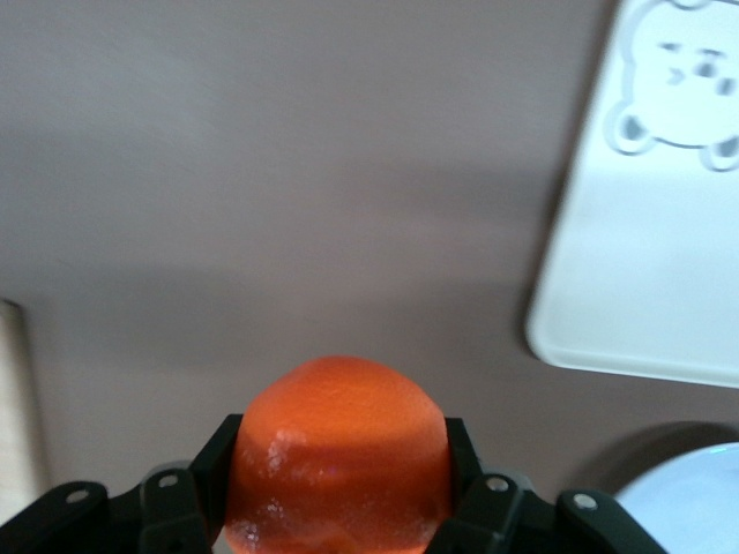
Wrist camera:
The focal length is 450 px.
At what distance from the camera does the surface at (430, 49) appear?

From the look of it, the surface at (430, 49) is 27.1cm from the camera.

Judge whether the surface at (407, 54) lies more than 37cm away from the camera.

no

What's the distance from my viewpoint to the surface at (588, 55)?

The surface at (588, 55) lies at roughly 27.8cm from the camera.

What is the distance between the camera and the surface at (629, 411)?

The estimated depth of the surface at (629, 411) from the camera is 36.1cm.

